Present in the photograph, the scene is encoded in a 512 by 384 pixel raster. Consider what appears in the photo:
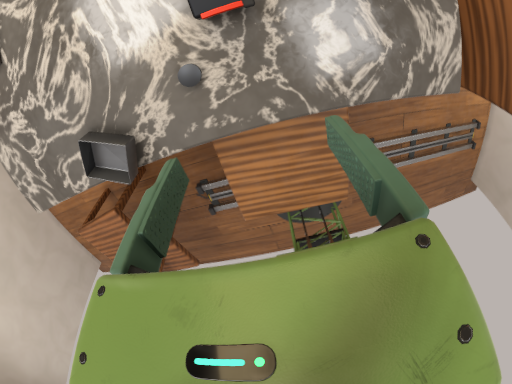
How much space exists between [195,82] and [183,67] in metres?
0.046

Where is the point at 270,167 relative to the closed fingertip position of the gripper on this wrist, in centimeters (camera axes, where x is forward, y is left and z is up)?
(74.2, -6.3, 7.3)

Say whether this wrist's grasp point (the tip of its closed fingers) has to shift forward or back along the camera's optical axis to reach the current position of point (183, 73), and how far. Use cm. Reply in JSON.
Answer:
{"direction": "forward", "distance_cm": 26.8}

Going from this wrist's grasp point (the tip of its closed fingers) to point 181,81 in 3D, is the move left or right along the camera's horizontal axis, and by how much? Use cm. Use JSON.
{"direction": "left", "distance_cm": 16.7}

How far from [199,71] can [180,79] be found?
4.8 centimetres

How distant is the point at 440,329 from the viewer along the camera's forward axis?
0.024 metres

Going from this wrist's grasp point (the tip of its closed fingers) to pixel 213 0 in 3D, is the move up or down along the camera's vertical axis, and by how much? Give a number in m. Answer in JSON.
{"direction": "up", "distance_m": 0.327}

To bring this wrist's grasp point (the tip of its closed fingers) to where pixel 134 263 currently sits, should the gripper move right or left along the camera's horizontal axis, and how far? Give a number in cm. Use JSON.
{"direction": "left", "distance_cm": 5.3}

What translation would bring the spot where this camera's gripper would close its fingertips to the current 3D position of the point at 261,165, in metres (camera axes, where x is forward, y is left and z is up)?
(0.734, -0.026, 0.080)

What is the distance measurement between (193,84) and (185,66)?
47mm

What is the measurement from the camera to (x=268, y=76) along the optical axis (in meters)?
0.438

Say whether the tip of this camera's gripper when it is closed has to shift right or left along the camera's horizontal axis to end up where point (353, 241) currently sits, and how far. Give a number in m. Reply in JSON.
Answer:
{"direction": "right", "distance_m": 0.026}

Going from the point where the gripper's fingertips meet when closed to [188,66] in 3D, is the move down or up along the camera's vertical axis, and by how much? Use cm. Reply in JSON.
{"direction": "up", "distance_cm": 25.0}

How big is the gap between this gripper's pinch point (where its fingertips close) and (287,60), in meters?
0.386

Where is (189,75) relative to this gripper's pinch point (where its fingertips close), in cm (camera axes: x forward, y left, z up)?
(27.2, 14.6, 23.2)

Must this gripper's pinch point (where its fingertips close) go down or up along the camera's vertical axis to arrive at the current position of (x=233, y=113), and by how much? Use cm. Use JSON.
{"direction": "up", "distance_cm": 16.2}

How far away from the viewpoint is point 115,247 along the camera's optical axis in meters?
1.253

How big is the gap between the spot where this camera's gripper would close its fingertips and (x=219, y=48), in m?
0.386

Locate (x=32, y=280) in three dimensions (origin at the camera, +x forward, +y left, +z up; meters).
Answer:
(1.227, 2.370, -0.939)

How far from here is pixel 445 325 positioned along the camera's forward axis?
0.024 meters
